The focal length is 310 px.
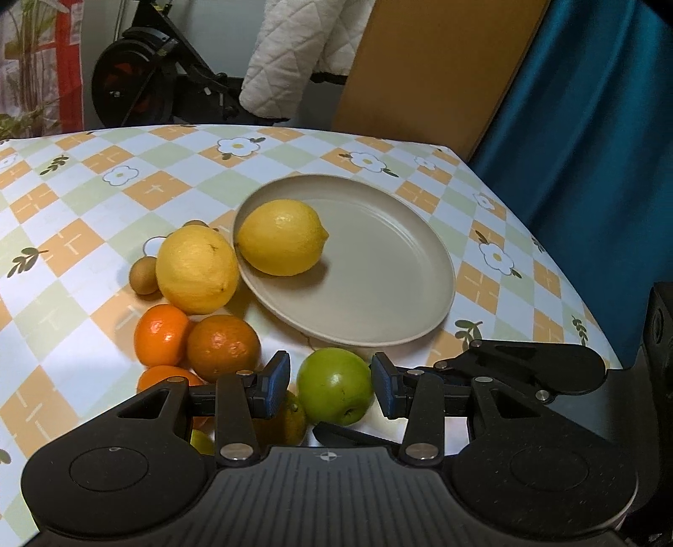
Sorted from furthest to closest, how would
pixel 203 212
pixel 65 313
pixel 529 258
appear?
1. pixel 529 258
2. pixel 203 212
3. pixel 65 313

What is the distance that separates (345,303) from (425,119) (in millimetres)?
533

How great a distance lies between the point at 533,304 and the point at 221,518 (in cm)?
38.7

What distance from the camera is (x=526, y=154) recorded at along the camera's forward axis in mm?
512

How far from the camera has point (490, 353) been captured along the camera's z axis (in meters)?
0.16

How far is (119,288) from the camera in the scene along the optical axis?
0.20 metres

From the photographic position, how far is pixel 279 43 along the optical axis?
23.01 inches

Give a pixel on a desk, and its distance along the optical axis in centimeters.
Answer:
[84,235], 22.0 centimeters

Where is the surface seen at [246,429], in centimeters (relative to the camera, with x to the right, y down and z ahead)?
(-2.0, 3.5, 7.0)

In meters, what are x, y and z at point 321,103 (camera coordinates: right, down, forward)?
(-0.023, -0.671, 1.027)

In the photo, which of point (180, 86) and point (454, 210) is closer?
point (454, 210)

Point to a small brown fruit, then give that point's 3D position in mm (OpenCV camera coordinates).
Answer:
(144, 276), at (-127, -6, 191)

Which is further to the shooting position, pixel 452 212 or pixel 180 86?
pixel 180 86

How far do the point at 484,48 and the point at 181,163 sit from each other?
23.09 inches

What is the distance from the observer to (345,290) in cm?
25.3

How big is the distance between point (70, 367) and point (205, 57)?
1.38 m

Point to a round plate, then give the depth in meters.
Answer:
(390, 294), 0.263 meters

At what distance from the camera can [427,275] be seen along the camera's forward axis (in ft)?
0.93

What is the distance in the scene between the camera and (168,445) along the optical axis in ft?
0.19

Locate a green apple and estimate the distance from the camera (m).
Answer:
(334,386), 0.158 m

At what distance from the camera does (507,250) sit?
0.38 metres
